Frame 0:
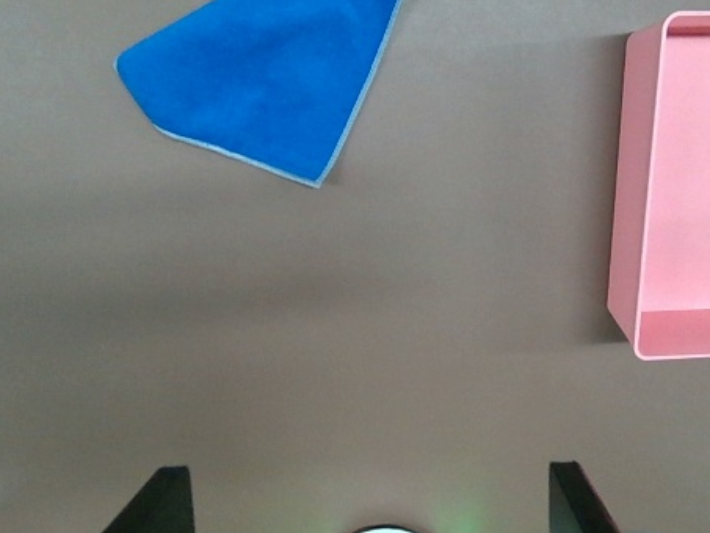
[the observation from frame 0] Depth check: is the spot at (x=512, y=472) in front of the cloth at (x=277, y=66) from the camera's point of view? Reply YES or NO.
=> NO.
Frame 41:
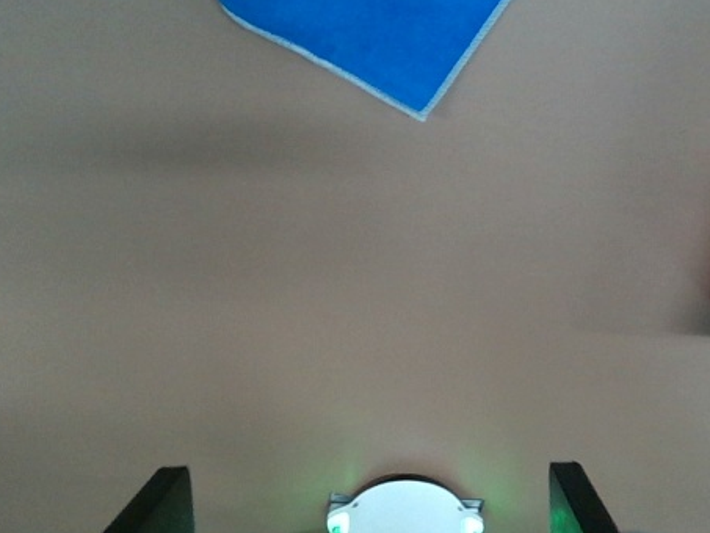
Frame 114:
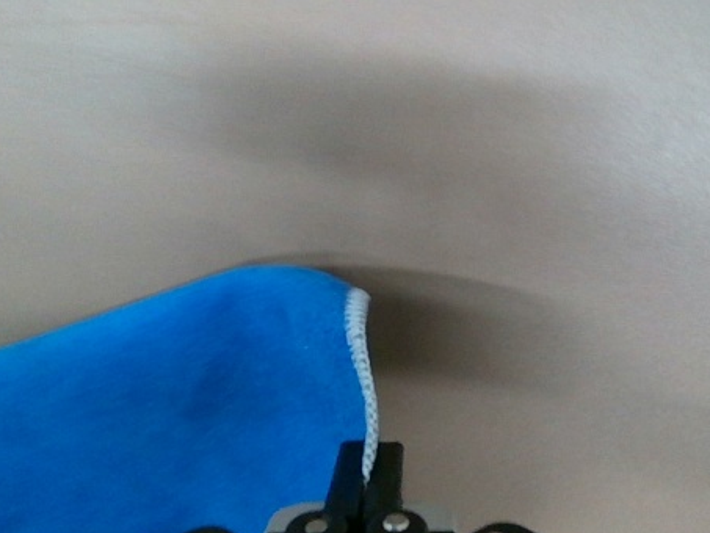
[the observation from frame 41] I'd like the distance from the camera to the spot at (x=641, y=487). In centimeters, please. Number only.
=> 70.4
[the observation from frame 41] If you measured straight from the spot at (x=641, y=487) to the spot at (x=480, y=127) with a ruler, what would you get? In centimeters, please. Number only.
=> 49.7
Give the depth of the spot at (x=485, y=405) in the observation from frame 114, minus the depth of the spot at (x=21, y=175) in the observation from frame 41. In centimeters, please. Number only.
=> -31.1
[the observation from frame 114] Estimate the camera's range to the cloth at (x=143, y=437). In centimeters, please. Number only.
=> 25.3
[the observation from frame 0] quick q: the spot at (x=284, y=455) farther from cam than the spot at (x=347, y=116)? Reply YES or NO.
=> YES.
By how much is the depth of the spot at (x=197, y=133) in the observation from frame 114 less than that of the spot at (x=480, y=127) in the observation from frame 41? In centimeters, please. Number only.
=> 26.0
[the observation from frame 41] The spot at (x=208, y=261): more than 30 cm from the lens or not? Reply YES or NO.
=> YES.
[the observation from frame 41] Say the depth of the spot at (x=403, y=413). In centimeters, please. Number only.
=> 66.0
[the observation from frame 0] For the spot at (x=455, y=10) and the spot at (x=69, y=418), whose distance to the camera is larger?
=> spot at (x=69, y=418)
